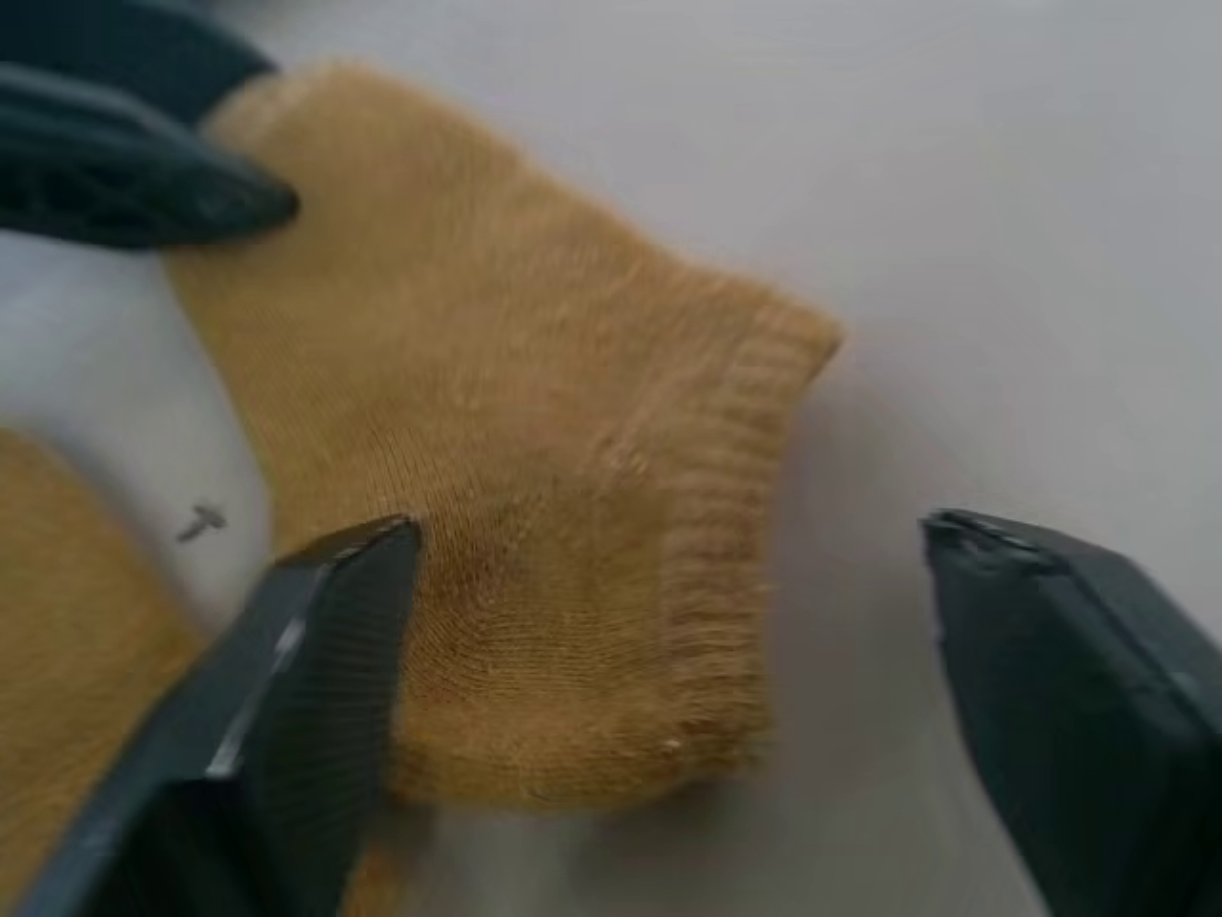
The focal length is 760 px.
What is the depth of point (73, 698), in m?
0.113
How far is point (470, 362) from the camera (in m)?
0.122
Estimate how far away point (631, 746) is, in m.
0.088
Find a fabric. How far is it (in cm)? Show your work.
Pixel: (461, 352)
Edges: (413, 797), (528, 163)
Span in pixels = √((528 − 413)² + (797 − 163)²) = 644 px
Real span ≈ 10.4 cm
Distance from the camera = focal length × real span ÷ span in pixels = 760 × 10.4 ÷ 644 = 12.3 cm
